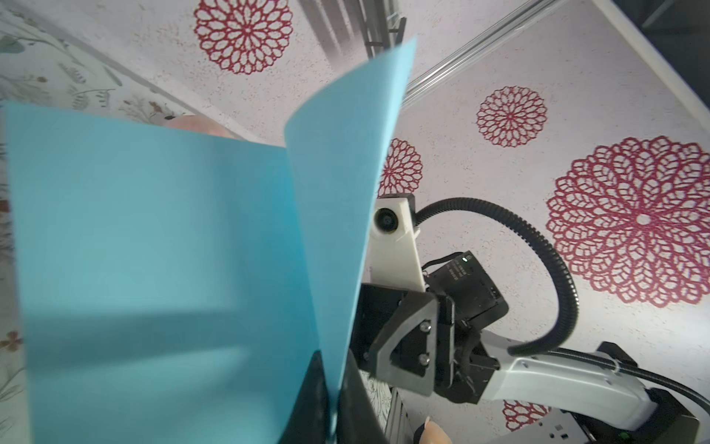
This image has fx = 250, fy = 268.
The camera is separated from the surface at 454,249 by 73.2 cm.
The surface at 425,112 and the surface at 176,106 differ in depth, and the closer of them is the surface at 176,106.
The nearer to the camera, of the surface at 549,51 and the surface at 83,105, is the surface at 83,105.
